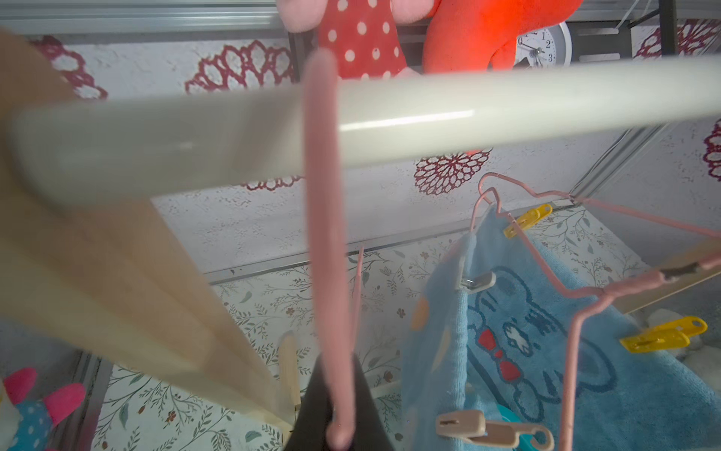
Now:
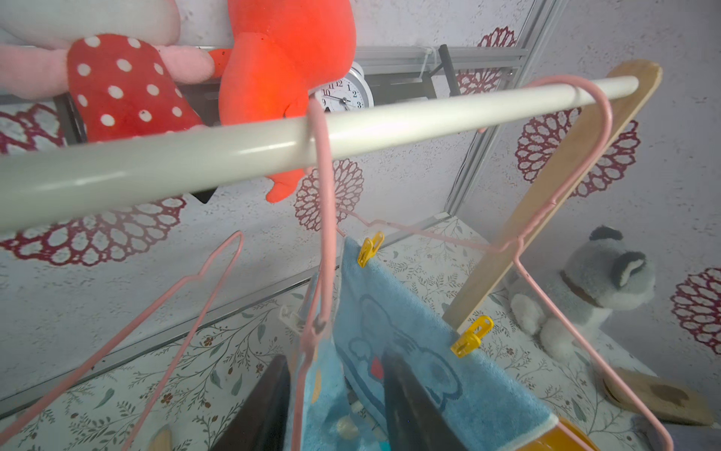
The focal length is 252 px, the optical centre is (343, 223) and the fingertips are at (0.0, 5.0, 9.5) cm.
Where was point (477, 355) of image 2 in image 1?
[665, 355]
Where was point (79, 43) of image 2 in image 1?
out of view
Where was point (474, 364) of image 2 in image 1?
[655, 363]
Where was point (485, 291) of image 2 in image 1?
[670, 293]
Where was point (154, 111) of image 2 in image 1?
[383, 49]
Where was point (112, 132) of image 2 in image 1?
[350, 68]
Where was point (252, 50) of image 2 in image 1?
out of view
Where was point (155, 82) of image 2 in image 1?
[388, 19]
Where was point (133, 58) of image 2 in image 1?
out of view
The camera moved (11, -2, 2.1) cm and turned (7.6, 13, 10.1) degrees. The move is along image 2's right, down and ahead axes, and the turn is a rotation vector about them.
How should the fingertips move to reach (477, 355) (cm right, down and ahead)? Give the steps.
In image 1: (665, 355)
Lens distortion: small
Without the rotation = (665, 355) rotated by (-7.6, -13, -10.1) degrees = (575, 319)
Shift in x = 575 - 477 = 98 px
Pixels from centre = 575 - 343 = 232 px
Depth = (focal length · move right - pixels from centre · move ahead) / shift = (252 · 11 - 232 · 2.1) / 98 = (2772 - 487.2) / 98 = 2284.8 / 98 = 23.3 cm
Right of the camera ≈ 12.5 cm
Down from the camera ≈ 11.5 cm
From the fingertips = (right, down, depth) - fingertips = (12.5, 11.5, 23.3) - (0.0, 5.0, 9.5) = (12.5, 6.5, 13.8) cm
Is that point where the fingertips would close? no
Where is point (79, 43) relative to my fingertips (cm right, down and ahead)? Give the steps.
In image 1: out of view, so can't triangulate
Depth ≈ 17.5 cm
Right of the camera ≈ -18.4 cm
Down from the camera ≈ -11.8 cm
From the fingertips = (right, down, depth) - fingertips = (-18.4, -11.8, 17.5) - (0.0, 5.0, 9.5) = (-18.4, -16.8, 8.0) cm
Is that point where the fingertips would close? no
